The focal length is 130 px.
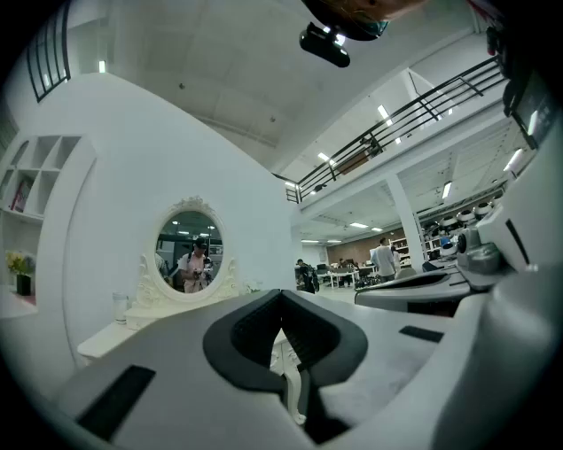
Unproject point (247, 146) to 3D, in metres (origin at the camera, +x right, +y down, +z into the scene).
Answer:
(-1.332, -3.119, 4.750)

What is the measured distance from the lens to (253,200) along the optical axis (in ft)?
3.934

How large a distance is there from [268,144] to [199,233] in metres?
5.264

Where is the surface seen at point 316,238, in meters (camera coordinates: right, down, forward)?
(1.412, 0.563, 5.320)

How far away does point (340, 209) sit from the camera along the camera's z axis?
3.788 meters

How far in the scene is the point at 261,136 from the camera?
14.799 ft

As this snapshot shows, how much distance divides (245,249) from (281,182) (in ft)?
3.009

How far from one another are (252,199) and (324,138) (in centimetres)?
468.5

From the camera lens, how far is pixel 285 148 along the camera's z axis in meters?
4.880

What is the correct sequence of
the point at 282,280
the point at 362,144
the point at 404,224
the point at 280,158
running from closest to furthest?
the point at 282,280 → the point at 404,224 → the point at 362,144 → the point at 280,158

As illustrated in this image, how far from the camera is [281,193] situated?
1477 millimetres

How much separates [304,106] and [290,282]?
4.788 meters

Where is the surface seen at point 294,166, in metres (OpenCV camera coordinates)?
(0.578, -2.563, 5.478)

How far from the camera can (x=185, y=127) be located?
95.8 cm

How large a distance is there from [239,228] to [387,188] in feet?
10.987

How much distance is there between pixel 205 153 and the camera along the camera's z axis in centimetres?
102.4

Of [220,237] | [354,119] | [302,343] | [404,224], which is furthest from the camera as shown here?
[354,119]

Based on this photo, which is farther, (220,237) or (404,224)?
(404,224)

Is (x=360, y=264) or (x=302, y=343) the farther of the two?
(x=360, y=264)

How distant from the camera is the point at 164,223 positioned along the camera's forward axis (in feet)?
2.305

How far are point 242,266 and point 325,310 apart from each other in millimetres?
968

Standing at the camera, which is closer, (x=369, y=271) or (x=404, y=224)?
(x=404, y=224)

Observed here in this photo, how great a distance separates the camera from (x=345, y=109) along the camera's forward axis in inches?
121.92
